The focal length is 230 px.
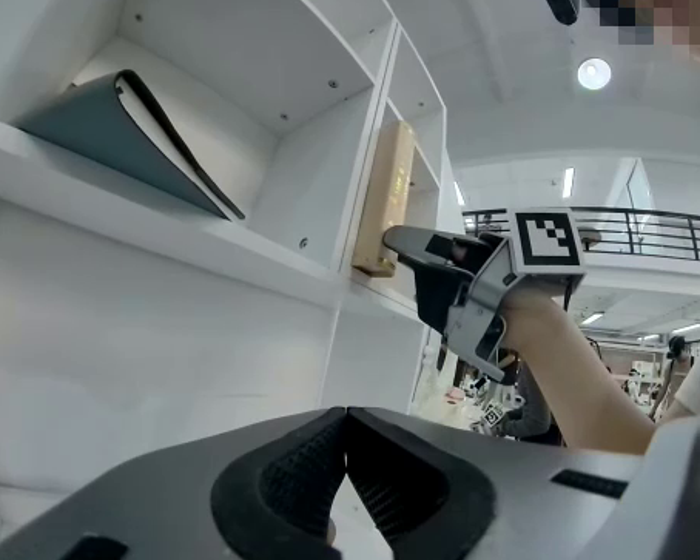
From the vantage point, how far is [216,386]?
35.9 cm

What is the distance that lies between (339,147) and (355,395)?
501mm

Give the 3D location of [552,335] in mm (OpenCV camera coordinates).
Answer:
(181, 47, 167)

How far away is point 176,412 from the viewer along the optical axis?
29.7 cm

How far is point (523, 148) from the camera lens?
3324mm

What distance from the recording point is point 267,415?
1.444ft

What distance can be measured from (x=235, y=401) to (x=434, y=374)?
1.146m

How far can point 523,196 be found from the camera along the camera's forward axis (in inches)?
151.50

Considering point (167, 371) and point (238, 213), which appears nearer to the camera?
point (238, 213)

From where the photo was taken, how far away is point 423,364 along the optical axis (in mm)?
1152

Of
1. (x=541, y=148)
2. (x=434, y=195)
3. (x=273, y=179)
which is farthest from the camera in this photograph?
(x=541, y=148)

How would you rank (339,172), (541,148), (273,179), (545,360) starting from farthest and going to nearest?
(541,148), (273,179), (339,172), (545,360)

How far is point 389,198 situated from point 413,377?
0.356m

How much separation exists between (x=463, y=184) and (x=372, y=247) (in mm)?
4978

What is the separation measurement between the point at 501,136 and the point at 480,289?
187.58 inches

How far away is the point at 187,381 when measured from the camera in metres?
0.319

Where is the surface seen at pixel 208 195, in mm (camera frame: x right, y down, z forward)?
(-90, -55, 132)

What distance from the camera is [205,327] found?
35.1 centimetres

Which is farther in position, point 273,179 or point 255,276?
point 273,179

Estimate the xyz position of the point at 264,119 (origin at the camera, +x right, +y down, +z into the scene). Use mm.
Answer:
(-171, -329, 409)

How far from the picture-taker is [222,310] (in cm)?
37.5

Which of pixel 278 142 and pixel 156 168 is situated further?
pixel 278 142

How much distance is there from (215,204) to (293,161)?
28.8cm
